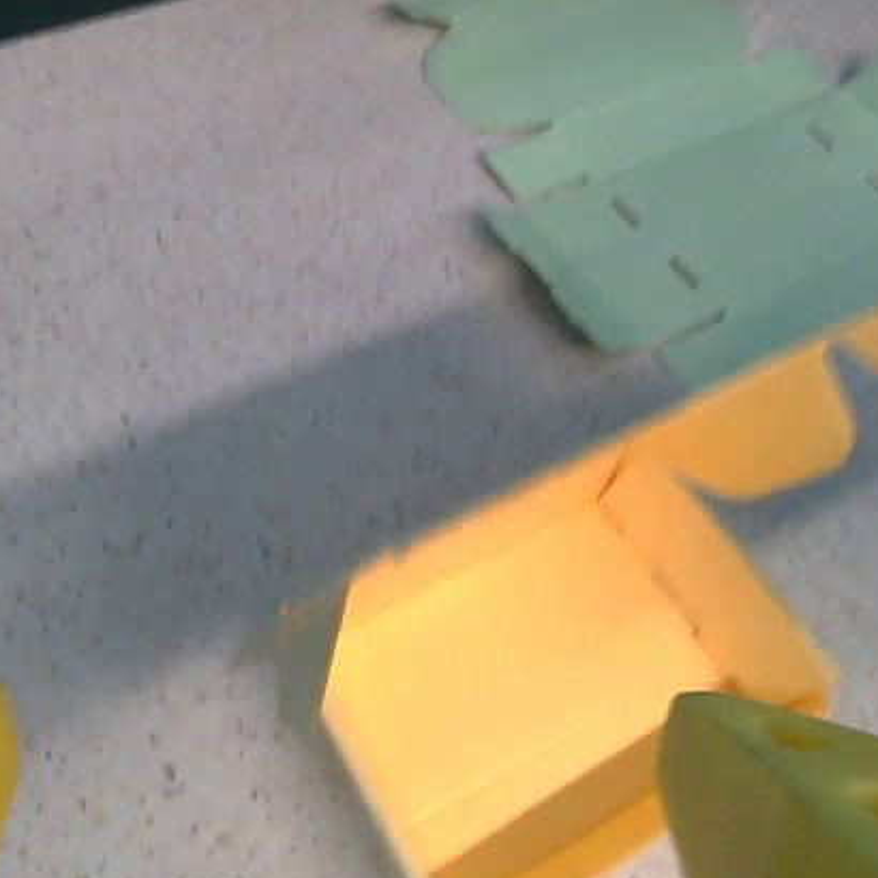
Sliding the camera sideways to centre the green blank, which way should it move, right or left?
right
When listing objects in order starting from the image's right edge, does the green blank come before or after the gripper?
before
